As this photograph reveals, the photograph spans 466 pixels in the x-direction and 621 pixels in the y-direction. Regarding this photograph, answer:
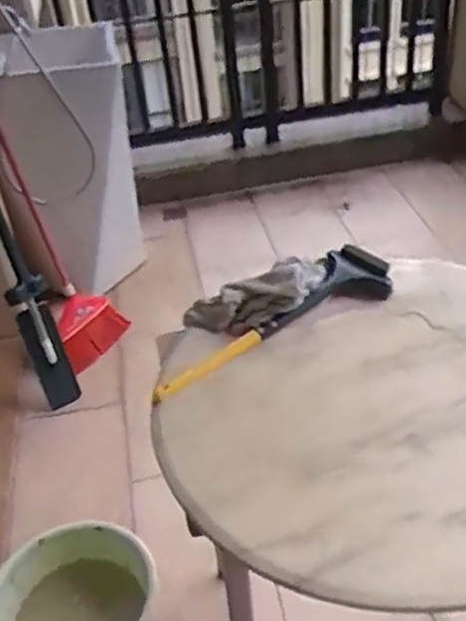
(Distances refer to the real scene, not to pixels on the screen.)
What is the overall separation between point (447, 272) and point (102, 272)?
5.646 feet

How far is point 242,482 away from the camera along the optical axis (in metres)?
0.915

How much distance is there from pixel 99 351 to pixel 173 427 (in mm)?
1480

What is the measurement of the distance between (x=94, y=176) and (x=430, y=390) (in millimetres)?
1686

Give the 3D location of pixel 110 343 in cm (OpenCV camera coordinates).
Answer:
(-42.1, 11.3, 243.0)

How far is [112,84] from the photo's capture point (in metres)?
2.168

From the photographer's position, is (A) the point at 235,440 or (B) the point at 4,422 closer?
(A) the point at 235,440

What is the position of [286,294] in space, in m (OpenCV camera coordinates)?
(0.086, -0.025, 1.117)

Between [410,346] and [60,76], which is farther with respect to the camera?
[60,76]

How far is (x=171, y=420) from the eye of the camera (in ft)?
3.292

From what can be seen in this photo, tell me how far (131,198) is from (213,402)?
1.694m

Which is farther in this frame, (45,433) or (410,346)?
(45,433)

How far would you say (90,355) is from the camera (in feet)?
7.905

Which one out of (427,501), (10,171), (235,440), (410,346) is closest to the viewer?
(427,501)

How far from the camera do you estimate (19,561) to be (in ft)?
4.957

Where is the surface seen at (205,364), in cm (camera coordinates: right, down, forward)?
(-4.4, 8.4, 110.5)

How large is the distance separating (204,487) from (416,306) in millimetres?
491

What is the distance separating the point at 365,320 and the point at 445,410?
0.729 feet

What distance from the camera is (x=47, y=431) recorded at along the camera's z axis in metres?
2.122

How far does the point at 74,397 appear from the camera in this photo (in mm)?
2150

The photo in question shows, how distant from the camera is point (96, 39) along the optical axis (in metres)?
2.347

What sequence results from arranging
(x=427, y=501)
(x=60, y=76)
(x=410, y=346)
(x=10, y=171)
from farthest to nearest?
(x=60, y=76)
(x=10, y=171)
(x=410, y=346)
(x=427, y=501)

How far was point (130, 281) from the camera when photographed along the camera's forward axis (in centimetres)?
275.0
